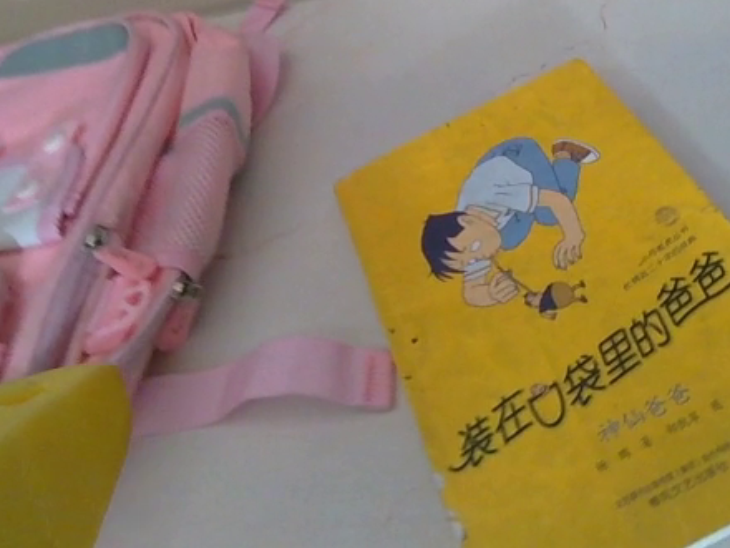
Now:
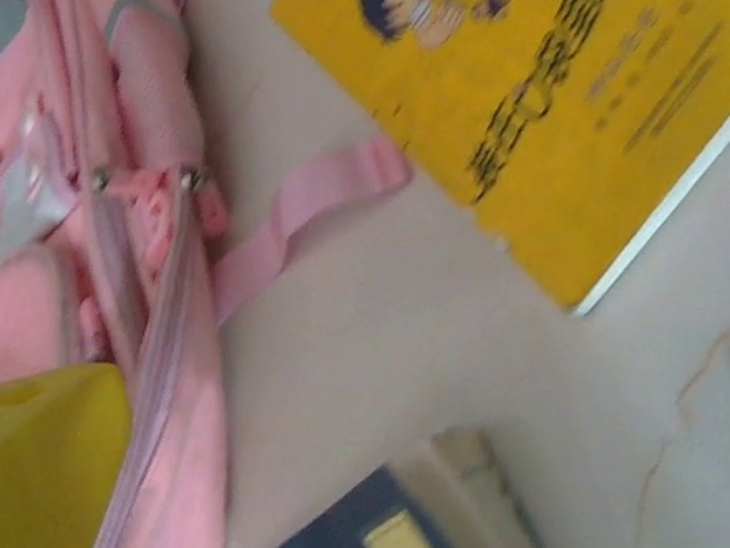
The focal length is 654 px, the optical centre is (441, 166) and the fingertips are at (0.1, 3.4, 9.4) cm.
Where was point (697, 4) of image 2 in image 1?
[729, 408]
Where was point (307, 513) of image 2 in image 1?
out of view
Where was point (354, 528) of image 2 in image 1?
out of view
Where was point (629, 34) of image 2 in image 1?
[658, 398]
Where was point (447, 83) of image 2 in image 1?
[473, 345]
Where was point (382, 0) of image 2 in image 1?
[446, 237]
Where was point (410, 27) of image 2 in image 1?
[461, 275]
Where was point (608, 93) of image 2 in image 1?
[619, 441]
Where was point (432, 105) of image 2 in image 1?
[450, 355]
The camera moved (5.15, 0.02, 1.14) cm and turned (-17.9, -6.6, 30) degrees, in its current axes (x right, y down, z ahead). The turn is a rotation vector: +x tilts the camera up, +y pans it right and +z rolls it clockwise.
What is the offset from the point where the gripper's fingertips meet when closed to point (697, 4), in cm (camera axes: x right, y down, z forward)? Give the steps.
Match in image 1: (729, 408)
Lens distortion: small
With the camera's turn undone = (729, 408) rotated by (17.9, 6.6, -30) degrees = (846, 12)
Disparity in x = 846 − 697 = 149 px
Pixels from centre = 846 − 441 = 405 px
Depth = (focal length × move right − pixels from centre × move ahead) / disparity = (654 × 5.15 − 405 × 1.14) / 149 = (3368.1 − 461.7) / 149 = 2906.4 / 149 = 19.5 cm
Right of the camera = (x − centre x) × depth / focal length = (697 − 441) × 19.5 / 654 = 7.6 cm
Down from the camera = (y − centre y) × depth / focal length = (4 − 166) × 19.5 / 654 = -4.8 cm
From the fingertips = (right, down, depth) − fingertips = (7.6, -4.8, 19.5) − (0.1, 3.4, 9.4) = (7.5, -8.2, 10.1) cm
Would closing now pinch that exact spot? no
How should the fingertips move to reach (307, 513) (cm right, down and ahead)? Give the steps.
Match in image 1: out of view, so can't triangulate
Estimated depth ≈ 25.9 cm
Right of the camera ≈ -5.4 cm
Down from the camera ≈ 13.9 cm
From the fingertips = (right, down, depth) − fingertips = (-5.4, 13.9, 25.9) − (0.1, 3.4, 9.4) = (-5.5, 10.5, 16.5) cm
Would closing now pinch that exact spot? no
